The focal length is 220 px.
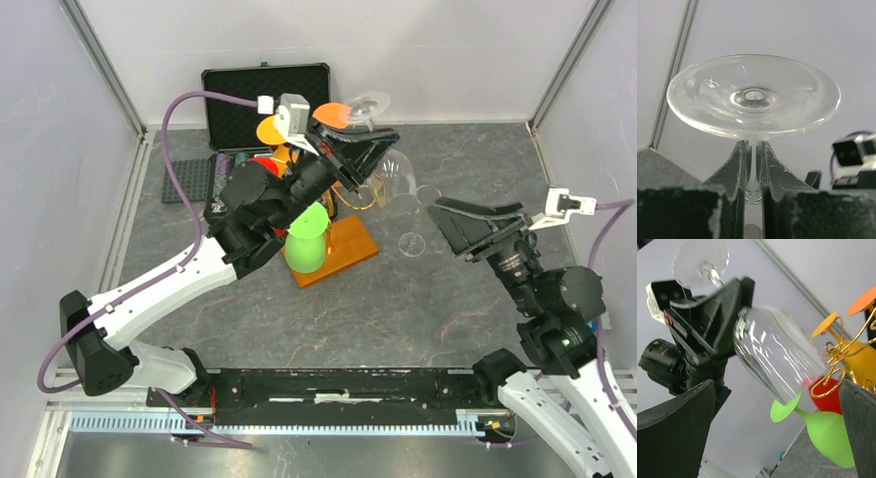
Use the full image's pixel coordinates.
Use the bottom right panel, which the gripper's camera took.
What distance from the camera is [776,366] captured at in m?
0.18

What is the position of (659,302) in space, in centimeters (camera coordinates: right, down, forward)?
(-12.8, -7.5, 30.2)

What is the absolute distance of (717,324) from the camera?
238mm

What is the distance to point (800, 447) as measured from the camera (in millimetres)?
797

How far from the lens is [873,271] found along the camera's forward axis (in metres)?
0.69

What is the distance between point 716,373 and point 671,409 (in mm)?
206

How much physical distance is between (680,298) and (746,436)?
710 mm

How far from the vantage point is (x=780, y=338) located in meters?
0.18

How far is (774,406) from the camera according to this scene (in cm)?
37.4

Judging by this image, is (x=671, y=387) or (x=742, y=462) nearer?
(x=671, y=387)

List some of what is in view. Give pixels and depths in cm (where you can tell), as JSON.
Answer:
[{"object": "red glass", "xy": [828, 398]}, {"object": "green glass", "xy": [825, 433]}, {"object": "wine glass rack", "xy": [840, 351]}, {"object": "bowl", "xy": [778, 353], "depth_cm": 18.3}, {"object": "yellow glass", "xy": [863, 363]}]

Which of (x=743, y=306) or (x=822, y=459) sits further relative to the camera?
(x=822, y=459)

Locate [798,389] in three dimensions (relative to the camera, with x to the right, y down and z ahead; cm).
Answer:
(3.6, 2.6, 17.8)

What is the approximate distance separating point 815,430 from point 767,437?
1.974ft

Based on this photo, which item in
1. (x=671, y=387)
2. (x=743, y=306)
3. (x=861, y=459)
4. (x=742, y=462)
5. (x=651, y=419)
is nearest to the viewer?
(x=651, y=419)

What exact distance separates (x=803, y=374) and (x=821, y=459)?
603mm

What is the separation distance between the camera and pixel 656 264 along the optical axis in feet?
2.75

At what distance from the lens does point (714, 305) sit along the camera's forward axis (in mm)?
237
